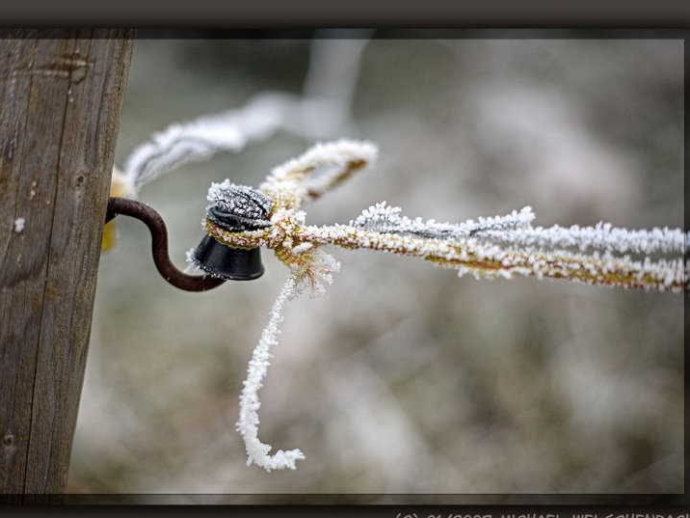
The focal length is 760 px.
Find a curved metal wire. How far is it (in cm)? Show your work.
Pixel: (159, 244)
Edges: (116, 197), (201, 290)
Size in the image = √((201 − 116)² + (290 − 197)²) = 126 px
Actual size ≈ 5.0 cm
Distance from the camera = focal length × actual size / size in the image = 760 × 5.0 / 126 = 30.2 cm
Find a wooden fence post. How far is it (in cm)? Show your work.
Pixel: (42, 242)
Edges: (19, 501), (62, 30)
Size in the image = √((62 − 19)² + (501 − 30)²) = 473 px
Actual size ≈ 17.8 cm
Distance from the camera = focal length × actual size / size in the image = 760 × 17.8 / 473 = 28.6 cm
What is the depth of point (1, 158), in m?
0.28
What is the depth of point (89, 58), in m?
0.28
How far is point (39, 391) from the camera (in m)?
0.30
